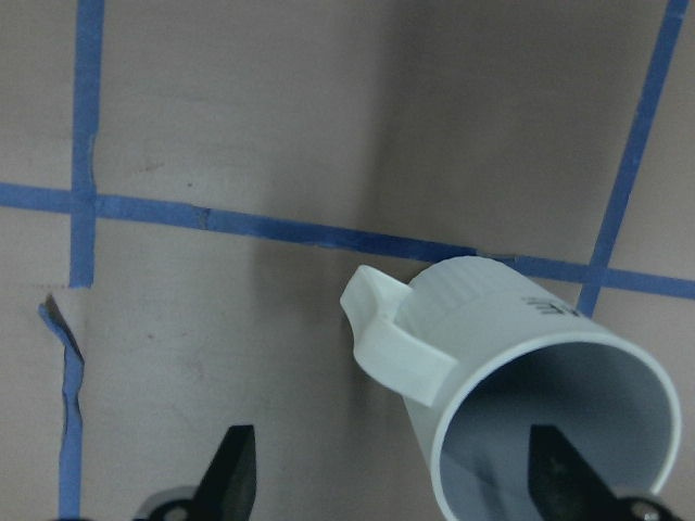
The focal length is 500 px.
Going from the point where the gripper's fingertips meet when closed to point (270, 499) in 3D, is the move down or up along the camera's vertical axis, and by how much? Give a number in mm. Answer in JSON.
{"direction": "down", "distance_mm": 67}

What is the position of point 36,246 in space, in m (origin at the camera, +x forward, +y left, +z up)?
(0.215, 0.134, 0.007)

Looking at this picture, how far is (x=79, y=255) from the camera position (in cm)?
21.8

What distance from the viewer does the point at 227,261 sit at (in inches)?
8.93

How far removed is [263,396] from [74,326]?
92 mm

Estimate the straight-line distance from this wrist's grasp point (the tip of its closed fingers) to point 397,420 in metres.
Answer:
0.104

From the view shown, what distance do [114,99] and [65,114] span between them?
20 millimetres

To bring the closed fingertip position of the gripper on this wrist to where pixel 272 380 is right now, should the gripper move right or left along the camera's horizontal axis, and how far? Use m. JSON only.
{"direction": "left", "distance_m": 0.051}

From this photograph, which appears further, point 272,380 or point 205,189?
point 272,380

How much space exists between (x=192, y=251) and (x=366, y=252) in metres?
0.078

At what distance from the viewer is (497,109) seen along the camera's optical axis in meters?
0.223

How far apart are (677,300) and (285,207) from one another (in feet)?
0.679

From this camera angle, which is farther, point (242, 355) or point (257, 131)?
point (242, 355)

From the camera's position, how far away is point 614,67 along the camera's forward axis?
224mm

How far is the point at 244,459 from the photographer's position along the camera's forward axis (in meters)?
0.137

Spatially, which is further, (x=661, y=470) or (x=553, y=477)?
(x=661, y=470)

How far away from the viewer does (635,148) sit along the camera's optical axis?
23.5cm

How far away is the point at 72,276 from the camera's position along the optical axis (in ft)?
0.723

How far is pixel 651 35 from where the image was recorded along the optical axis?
0.728ft

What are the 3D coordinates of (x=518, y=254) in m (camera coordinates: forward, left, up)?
(0.243, -0.081, 0.004)

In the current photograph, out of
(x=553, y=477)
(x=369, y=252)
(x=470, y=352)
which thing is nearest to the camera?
(x=553, y=477)

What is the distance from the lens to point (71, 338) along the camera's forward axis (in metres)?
0.228

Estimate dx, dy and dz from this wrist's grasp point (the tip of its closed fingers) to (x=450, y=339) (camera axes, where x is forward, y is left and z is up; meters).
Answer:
(0.013, -0.022, 0.031)

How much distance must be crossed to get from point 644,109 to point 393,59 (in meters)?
0.119

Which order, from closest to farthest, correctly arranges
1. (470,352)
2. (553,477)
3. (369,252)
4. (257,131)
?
1. (553,477)
2. (470,352)
3. (257,131)
4. (369,252)

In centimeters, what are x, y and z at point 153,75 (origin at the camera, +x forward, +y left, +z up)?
(20.3, 7.9, 7.5)

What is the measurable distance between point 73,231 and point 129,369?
0.068 metres
